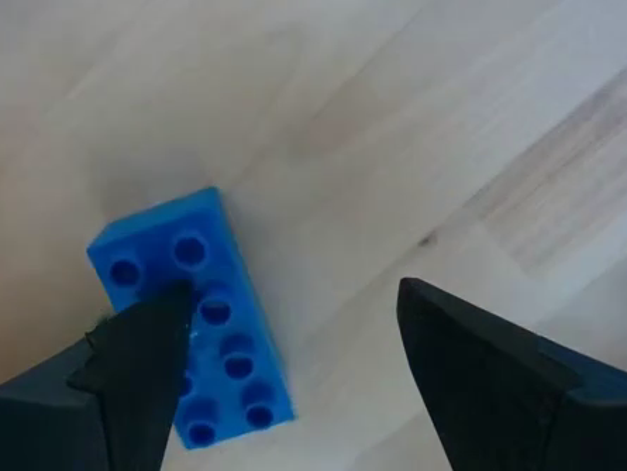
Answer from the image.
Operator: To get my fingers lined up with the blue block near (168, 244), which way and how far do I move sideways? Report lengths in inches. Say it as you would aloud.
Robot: One inch to the left
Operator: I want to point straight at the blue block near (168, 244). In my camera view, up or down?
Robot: Up
